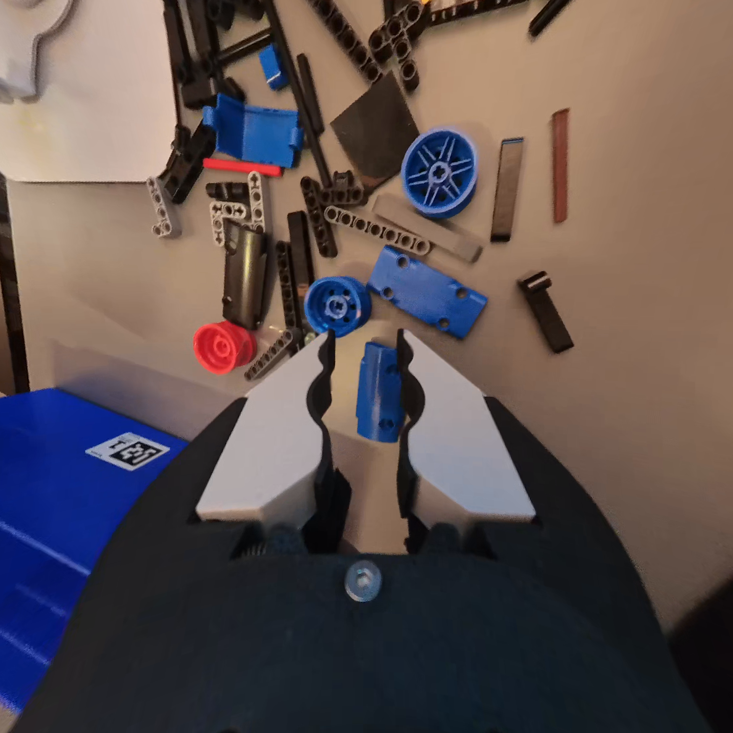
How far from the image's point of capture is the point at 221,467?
0.237 feet

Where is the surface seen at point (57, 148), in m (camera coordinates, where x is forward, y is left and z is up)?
(0.194, 0.195, 0.137)

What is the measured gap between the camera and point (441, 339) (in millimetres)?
162

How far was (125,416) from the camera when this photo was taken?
25.5cm

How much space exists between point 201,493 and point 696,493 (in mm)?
210

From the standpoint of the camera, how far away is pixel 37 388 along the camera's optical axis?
0.917 feet

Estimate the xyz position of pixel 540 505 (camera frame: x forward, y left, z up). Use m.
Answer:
(0.064, -0.036, -0.029)

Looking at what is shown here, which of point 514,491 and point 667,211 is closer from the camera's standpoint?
point 514,491

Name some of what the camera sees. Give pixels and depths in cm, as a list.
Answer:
- worktop (619,166): 12.1 cm
- grey holed beam (376,230): 15.4 cm
- blue hinged panel (254,136): 15.7 cm
- large blue spoked wheel (438,172): 12.7 cm
- small blue wheel hub (337,305): 16.2 cm
- small blue curved panel (376,396): 16.9 cm

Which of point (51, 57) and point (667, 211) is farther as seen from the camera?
point (51, 57)

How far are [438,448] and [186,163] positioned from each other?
195mm

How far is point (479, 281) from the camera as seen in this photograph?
14.8 centimetres

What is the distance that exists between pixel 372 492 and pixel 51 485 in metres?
0.18

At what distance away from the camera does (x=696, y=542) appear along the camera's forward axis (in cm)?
15.1

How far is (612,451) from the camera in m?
0.15

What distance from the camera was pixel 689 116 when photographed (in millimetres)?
112

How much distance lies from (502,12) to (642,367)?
0.16m

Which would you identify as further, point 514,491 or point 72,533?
point 72,533
